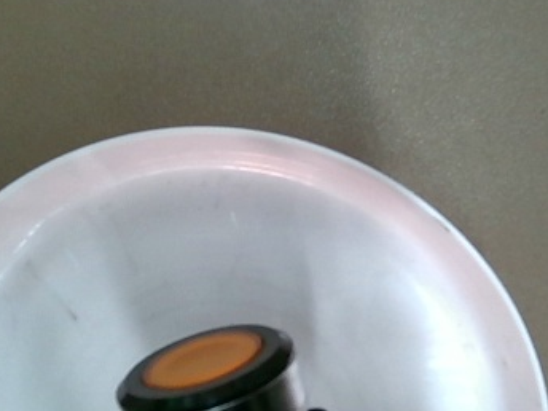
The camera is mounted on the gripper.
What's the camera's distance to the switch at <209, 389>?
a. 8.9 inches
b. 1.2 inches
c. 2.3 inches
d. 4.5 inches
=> d. 4.5 inches
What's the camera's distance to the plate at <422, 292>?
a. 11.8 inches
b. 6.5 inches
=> b. 6.5 inches
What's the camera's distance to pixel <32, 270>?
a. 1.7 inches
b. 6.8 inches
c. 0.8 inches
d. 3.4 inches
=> b. 6.8 inches
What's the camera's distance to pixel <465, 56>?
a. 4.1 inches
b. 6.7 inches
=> b. 6.7 inches
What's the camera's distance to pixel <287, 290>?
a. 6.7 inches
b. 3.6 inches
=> a. 6.7 inches
